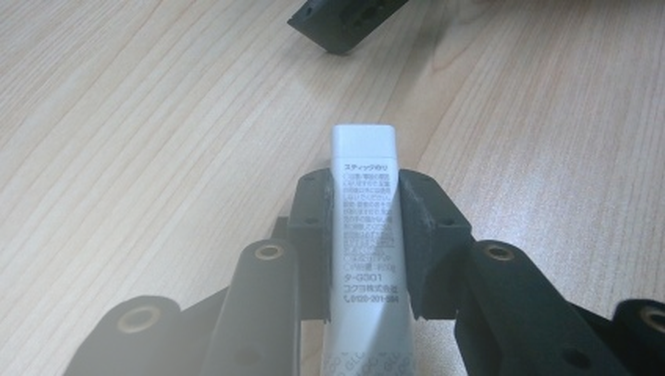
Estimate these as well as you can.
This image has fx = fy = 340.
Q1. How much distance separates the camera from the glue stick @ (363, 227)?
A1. Roughly 0.086 m from the viewpoint.

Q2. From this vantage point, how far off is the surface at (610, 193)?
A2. 0.115 m or so.

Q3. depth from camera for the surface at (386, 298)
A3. Estimated at 0.080 m.

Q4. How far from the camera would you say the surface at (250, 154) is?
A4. The camera is 0.122 m from the surface at (250, 154).

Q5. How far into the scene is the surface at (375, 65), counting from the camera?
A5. I'd estimate 0.138 m.

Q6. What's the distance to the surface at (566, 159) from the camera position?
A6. The depth is 0.120 m.

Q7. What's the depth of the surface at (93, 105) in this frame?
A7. The depth is 0.132 m.

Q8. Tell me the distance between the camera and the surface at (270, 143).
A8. Close to 0.124 m.

